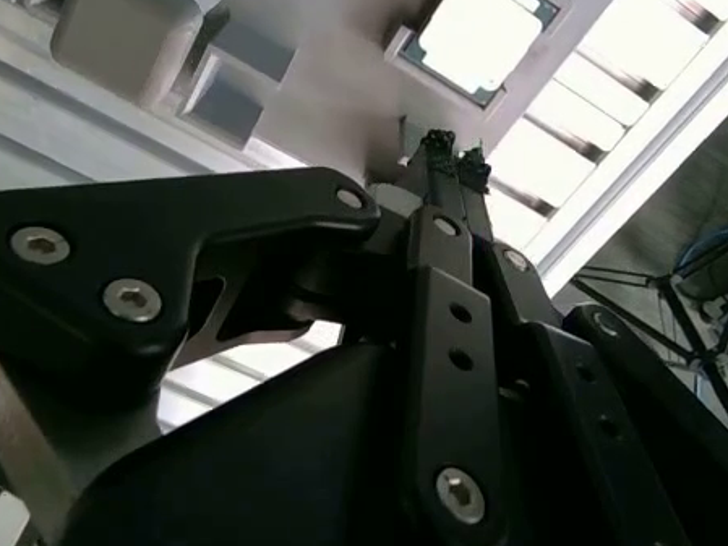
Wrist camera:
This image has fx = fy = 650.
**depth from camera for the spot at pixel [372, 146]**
approx. 32.1 cm

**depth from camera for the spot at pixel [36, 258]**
approx. 7.4 cm

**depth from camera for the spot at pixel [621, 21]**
approx. 28.3 cm

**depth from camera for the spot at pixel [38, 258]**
approx. 7.4 cm

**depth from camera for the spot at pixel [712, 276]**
approx. 135.2 cm

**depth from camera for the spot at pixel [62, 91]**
approx. 32.0 cm

